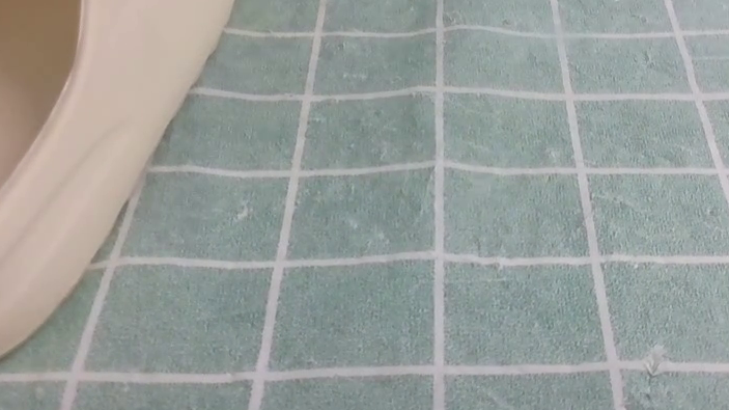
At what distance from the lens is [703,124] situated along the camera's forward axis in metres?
0.329

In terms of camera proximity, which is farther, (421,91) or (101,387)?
(421,91)

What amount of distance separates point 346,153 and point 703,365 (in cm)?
13.9

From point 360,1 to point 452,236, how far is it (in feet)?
0.452

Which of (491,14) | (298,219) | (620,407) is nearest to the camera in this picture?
(620,407)

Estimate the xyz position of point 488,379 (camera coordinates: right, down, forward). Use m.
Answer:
(0.035, 0.049, 0.261)

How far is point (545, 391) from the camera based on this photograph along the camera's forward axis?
0.257 metres

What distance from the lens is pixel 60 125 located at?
11.16 inches

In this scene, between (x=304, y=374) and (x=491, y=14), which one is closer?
(x=304, y=374)

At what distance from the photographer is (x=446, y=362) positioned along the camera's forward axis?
266 millimetres

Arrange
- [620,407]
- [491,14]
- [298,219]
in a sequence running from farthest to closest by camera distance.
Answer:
[491,14] > [298,219] > [620,407]

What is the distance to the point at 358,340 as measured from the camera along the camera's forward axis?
273 millimetres

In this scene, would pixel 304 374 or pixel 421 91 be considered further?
pixel 421 91

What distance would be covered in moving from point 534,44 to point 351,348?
15.9 centimetres

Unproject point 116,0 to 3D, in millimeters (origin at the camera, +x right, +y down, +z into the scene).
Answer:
(-78, -65, 308)

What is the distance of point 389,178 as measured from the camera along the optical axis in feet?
1.047

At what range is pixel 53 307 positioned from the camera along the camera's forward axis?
286 mm

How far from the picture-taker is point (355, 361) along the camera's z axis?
269 mm

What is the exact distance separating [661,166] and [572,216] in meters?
0.041

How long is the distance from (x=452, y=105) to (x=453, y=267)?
78 mm

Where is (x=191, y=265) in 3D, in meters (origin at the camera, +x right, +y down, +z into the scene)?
(-0.052, 0.018, 0.297)

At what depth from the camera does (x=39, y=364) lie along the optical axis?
27.6cm

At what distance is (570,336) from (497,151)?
82 mm
